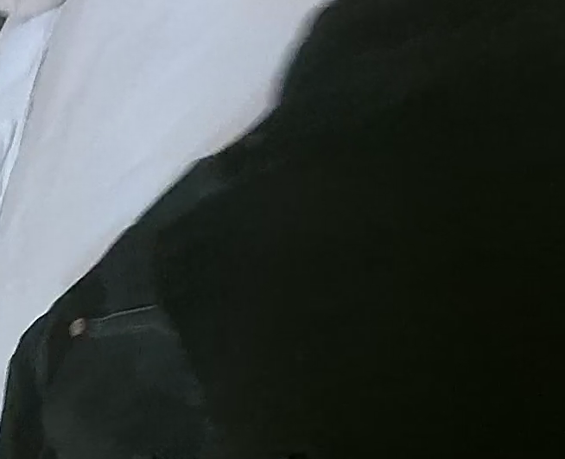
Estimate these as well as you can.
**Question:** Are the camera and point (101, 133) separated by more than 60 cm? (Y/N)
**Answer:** N.

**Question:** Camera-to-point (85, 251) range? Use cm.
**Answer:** 38.8

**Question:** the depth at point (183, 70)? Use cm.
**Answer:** 33.9

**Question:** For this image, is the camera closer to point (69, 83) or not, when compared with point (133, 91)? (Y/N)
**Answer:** N.

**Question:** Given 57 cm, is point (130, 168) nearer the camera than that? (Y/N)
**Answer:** Y.

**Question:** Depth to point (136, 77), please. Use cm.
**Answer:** 42.6

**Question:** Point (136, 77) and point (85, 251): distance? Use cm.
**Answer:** 15.5

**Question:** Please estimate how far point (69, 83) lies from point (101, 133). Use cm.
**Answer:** 30.0

